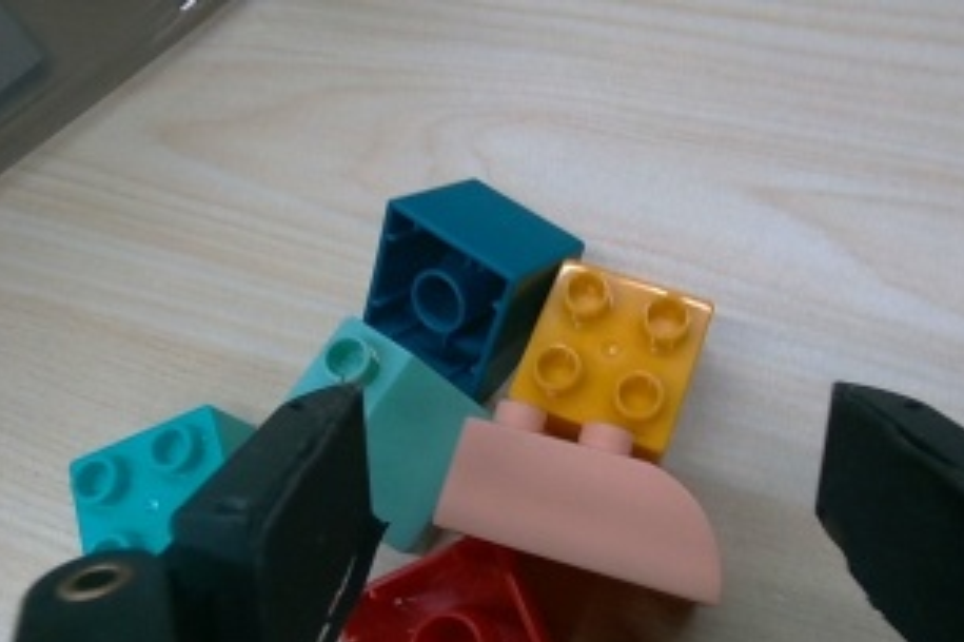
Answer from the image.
Prompt: The mint brick seen at (396, 428) doesn't move. Which direction in the frame, up or down, does the dark teal brick seen at (459, 283) have to travel to reach it?
Response: down

Prompt: In terms of the image's left and right, which way does the turquoise brick seen at (143, 469) go to reach the pink curved brick seen at (576, 517)?
Response: right

Prompt: can you tell me if the turquoise brick seen at (143, 469) is down or up from the yellow-orange brick seen at (611, 358) in the picture?
Response: down

Prompt: Direction in the image for moving the pink curved brick seen at (576, 517) to the yellow-orange brick seen at (611, 358)? Answer up or down.
Response: up

Prompt: Which way across the photo must the yellow-orange brick seen at (611, 358) be dragged so that it reaches the dark teal brick seen at (459, 283)? Answer right or left.
Response: left

Prompt: Which way along the image's horizontal axis does the mint brick seen at (396, 428) need to go to meet the pink curved brick seen at (576, 517)? Reply with left or right.
Response: right

Prompt: With the gripper fingers opening to 14 millimeters, is the yellow-orange brick seen at (611, 358) too wide to fit between them? True or false?
Response: True

